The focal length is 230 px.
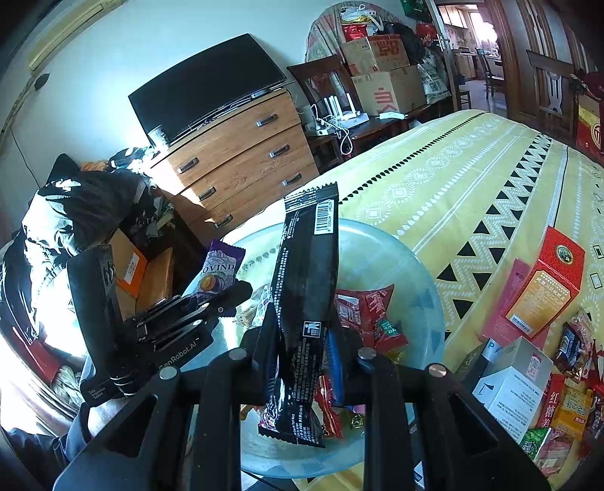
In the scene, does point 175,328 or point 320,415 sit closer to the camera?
point 175,328

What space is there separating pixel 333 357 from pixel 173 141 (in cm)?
121.0

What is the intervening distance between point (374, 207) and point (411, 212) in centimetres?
9.0

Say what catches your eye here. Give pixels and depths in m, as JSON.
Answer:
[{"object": "yellow bedspread", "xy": [472, 181], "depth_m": 0.452}, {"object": "translucent bowl", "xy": [408, 264], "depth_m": 0.250}]

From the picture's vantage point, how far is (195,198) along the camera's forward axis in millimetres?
1013

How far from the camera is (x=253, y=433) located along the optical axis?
233 mm

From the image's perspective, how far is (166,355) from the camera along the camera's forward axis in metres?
0.115

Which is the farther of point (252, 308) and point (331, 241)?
point (252, 308)

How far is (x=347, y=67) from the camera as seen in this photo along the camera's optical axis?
1.237 m

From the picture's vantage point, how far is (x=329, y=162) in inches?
55.06

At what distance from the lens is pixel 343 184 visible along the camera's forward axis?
608 millimetres

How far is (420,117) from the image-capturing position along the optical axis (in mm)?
1273

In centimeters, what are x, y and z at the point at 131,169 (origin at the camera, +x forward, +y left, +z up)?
(90.5, 87.5, 42.3)

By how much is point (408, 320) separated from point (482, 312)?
0.164 metres

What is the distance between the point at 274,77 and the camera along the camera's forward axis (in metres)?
1.017

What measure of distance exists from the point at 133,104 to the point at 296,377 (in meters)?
1.426

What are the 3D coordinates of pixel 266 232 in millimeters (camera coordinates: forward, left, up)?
(370, 56, 30)

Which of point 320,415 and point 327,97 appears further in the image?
point 327,97
